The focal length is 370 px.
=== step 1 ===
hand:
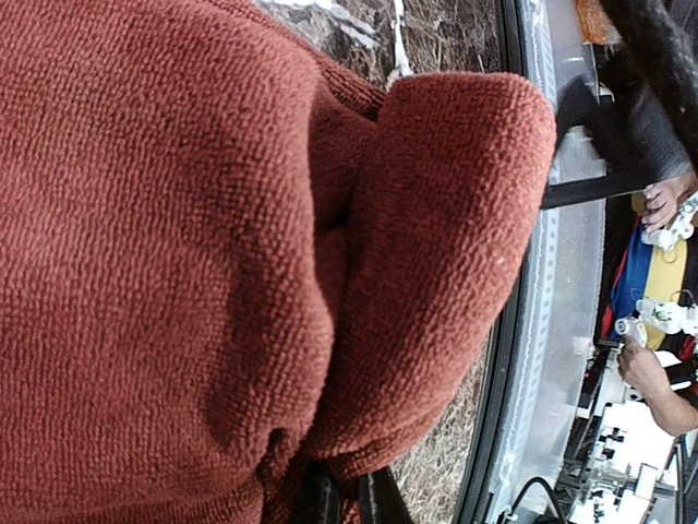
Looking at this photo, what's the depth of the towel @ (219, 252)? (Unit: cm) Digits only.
6.4
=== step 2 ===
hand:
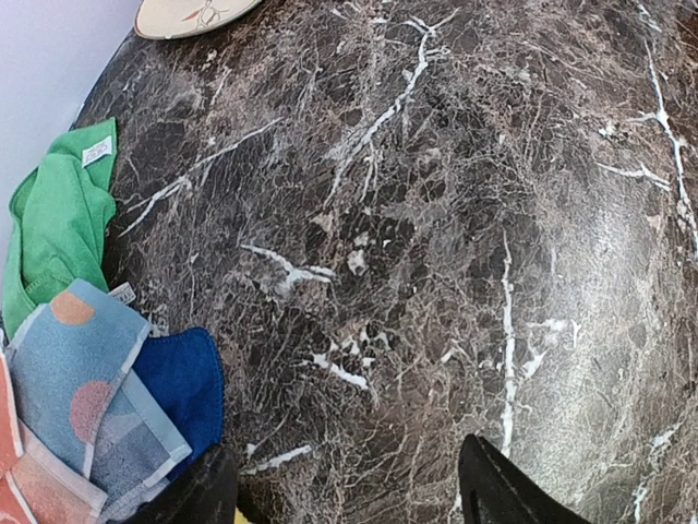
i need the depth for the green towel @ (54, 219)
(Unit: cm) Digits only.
26.5
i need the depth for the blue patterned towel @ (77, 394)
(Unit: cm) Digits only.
20.2
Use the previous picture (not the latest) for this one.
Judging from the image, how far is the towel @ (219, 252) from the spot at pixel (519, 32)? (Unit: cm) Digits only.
26.9
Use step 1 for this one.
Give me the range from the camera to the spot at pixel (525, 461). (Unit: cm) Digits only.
30.3
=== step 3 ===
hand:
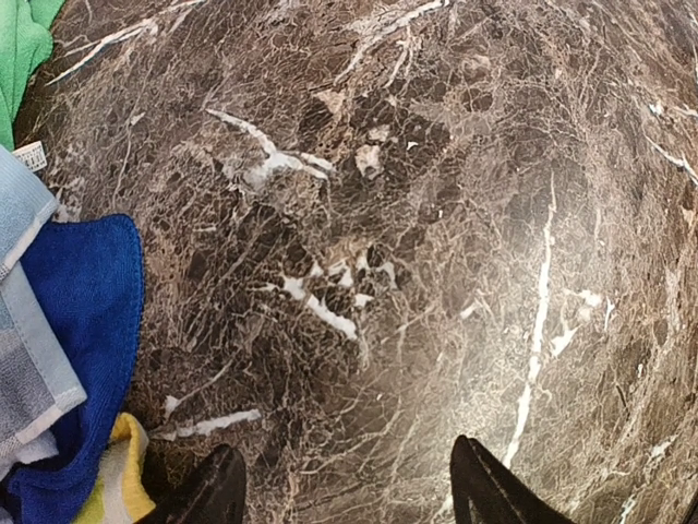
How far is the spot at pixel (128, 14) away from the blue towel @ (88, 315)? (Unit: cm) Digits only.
18.3
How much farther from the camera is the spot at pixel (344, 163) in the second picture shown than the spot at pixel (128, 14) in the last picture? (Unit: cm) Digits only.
8.6
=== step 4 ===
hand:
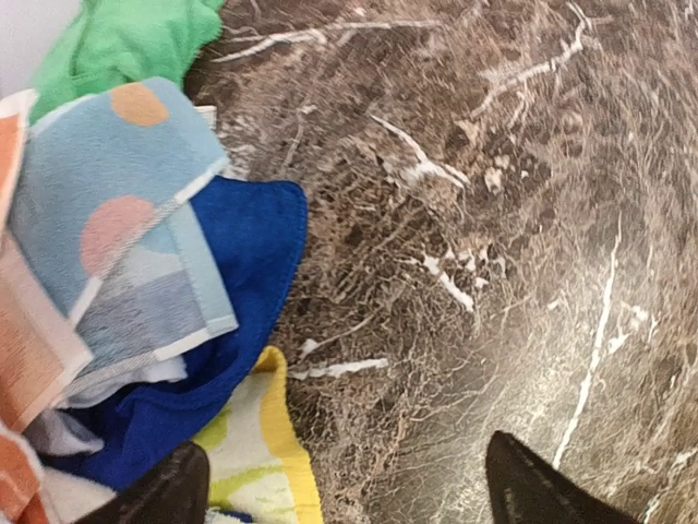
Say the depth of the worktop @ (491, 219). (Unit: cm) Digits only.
20.3
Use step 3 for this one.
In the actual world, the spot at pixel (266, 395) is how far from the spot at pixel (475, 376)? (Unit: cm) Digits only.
9.3
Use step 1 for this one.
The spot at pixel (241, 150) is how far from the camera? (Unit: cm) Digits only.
6.0
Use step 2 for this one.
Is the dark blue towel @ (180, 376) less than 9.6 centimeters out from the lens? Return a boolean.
false
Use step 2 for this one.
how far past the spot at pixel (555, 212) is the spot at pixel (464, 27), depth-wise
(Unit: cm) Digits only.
4.9
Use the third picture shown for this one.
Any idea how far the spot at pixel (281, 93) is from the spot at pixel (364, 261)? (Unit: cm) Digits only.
9.2
